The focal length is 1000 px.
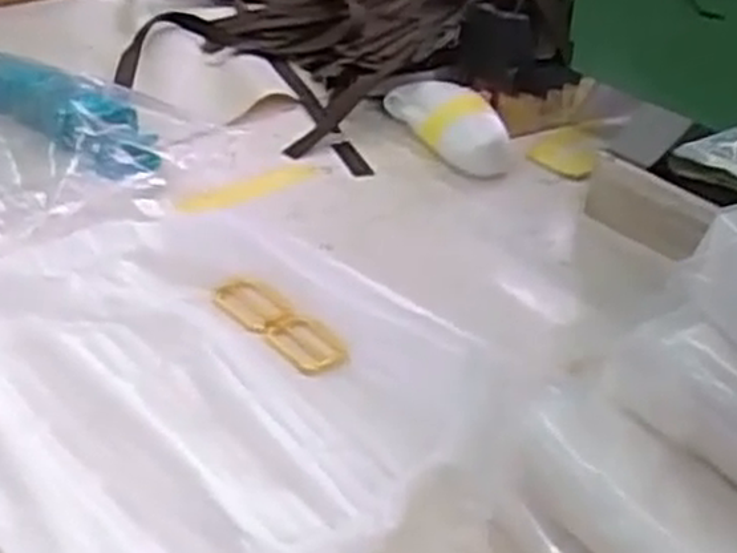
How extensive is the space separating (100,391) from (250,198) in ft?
0.73

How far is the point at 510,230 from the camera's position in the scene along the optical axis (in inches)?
27.50

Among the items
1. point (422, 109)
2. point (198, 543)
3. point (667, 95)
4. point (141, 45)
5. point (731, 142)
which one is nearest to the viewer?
point (731, 142)

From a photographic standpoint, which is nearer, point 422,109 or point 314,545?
point 314,545

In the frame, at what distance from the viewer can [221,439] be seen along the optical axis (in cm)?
49.0

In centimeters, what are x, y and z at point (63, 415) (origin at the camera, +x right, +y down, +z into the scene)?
(-14.9, 6.8, 49.4)

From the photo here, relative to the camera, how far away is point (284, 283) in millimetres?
586

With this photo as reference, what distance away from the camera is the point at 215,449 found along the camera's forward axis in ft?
1.59

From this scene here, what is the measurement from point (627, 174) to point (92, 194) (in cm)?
35.2

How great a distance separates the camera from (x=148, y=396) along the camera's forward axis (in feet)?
1.69

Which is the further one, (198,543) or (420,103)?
(420,103)

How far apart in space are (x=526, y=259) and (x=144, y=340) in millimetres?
269

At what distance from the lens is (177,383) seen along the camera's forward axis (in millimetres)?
520

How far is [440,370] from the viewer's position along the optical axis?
50.1 centimetres

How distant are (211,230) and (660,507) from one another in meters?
0.34

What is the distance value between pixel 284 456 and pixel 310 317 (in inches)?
4.34

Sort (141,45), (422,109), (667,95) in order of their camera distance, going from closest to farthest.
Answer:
(667,95), (422,109), (141,45)

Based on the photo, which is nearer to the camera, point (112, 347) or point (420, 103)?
point (112, 347)

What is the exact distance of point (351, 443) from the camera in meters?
0.49

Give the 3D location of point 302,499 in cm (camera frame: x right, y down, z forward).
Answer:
(-3.0, 10.1, 45.7)

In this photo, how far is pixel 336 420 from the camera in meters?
0.50

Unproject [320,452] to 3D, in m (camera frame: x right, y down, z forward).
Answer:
(-0.023, 0.084, 0.482)

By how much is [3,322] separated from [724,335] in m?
0.37
